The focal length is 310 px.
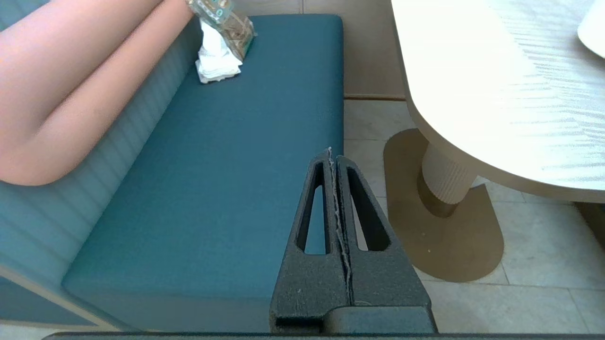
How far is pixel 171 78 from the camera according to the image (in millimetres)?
901

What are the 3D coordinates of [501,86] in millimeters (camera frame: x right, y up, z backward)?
(273, 122, -417)

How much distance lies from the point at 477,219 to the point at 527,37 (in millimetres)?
791

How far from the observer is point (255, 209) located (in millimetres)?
626

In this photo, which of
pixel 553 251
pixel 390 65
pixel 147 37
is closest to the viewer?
pixel 147 37

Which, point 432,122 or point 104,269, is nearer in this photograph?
point 432,122

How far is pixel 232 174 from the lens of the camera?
0.69 meters

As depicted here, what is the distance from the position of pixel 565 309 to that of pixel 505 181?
3.046ft

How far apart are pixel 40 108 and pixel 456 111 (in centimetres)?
60.5

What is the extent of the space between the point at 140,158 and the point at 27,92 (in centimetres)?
29.7

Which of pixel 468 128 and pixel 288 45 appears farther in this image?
pixel 288 45

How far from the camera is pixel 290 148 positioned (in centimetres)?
74.0

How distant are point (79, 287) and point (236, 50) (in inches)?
30.88

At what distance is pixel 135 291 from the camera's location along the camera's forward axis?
1.762ft

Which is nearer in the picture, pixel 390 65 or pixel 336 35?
pixel 336 35

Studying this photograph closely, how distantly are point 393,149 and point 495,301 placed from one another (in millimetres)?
693

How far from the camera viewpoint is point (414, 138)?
1.42 metres

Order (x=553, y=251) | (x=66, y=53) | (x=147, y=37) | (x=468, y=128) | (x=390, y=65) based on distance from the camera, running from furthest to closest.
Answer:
(x=390, y=65) > (x=553, y=251) > (x=147, y=37) > (x=66, y=53) > (x=468, y=128)

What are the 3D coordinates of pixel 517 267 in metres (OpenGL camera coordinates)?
(0.715, -0.307, -1.011)

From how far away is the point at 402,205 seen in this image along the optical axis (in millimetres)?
1189

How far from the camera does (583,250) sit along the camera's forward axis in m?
1.04

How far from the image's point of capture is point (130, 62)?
2.156 feet

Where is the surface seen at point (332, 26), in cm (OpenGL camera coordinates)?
(11.9, 57.6, -118.5)
